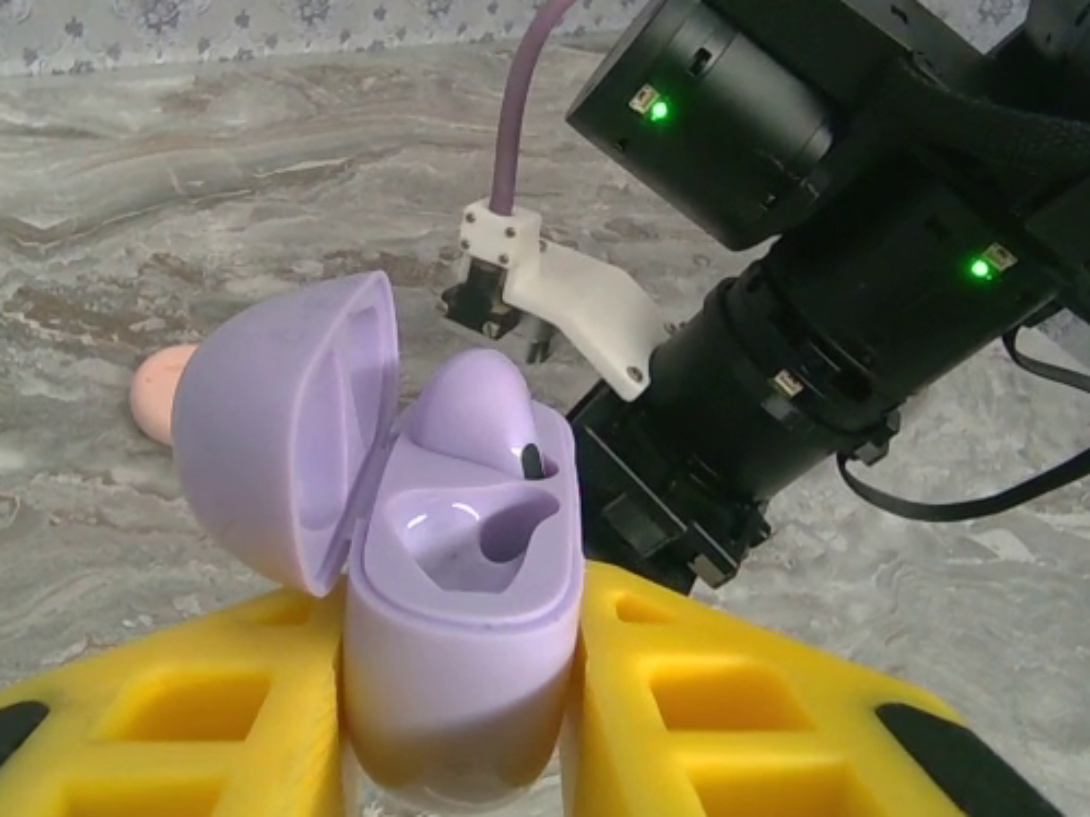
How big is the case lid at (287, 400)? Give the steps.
Actual size: about 2.9 cm
Edges: (242, 560), (321, 282)
Size in the image = sqrt((321 - 242)^2 + (560 - 282)^2) = 289 px
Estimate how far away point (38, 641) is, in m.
0.296
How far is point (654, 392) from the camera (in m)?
0.260
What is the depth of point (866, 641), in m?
0.389
